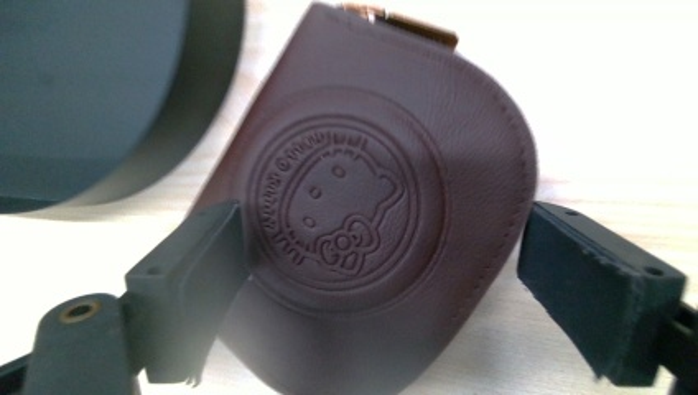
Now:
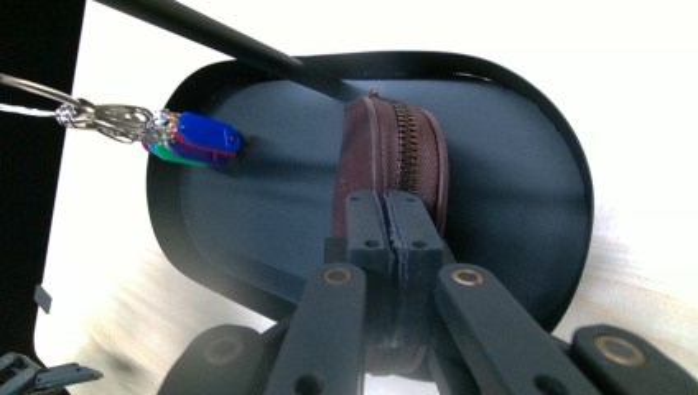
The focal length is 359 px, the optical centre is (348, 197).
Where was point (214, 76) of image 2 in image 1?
out of view
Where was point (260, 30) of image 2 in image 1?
out of view
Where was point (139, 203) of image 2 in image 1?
out of view
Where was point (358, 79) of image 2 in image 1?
out of view
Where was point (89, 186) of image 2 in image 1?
out of view
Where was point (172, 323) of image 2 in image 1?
out of view
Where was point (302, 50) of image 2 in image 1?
out of view
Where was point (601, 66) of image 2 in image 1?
out of view
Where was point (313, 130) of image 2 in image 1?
out of view
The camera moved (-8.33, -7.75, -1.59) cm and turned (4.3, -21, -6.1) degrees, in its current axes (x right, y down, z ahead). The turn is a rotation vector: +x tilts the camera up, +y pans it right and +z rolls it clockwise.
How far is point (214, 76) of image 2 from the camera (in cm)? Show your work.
Same point in image 1: out of view, so can't triangulate
Depth by eye ~ 26.2 cm
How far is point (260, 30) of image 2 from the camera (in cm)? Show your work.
Same point in image 1: out of view, so can't triangulate
Depth by eye ~ 26.8 cm
